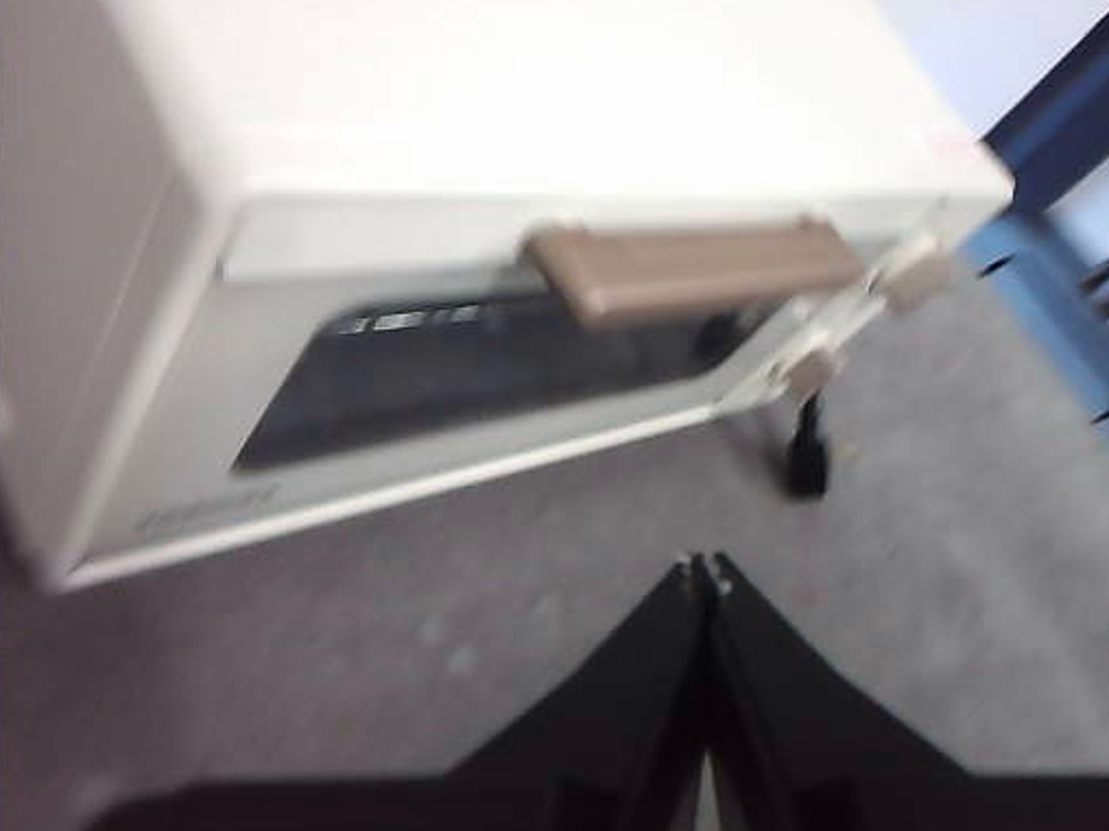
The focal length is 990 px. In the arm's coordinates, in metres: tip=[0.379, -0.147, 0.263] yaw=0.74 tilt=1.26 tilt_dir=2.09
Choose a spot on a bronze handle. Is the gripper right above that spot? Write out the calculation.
Bronze handle: at (688, 271)
Where the gripper would land: below the image
Error right in the image ≈ 0.030 m
Error up in the image ≈ 0.160 m
Image right, in the arm's axes = (cos(yaw), sin(yaw)) = (cos(0.74), sin(0.74)) = (0.738, 0.674)
Image up, in the arm's axes = (-sin(yaw), cos(yaw)) = (-0.674, 0.738)
Move = error right × image right + error up × image up = 0.030 × (0.738, 0.674) + 0.160 × (-0.674, 0.738) = (-0.086, 0.138) m
Target = tip + move = (0.379, -0.147) + (-0.086, 0.138) = (0.293, -0.009) m
Length of the move = √((-0.086)² + 0.138²) = 0.163 m
Lined up (within 0.02 m)? 0.163 ≥ 0.02, so no
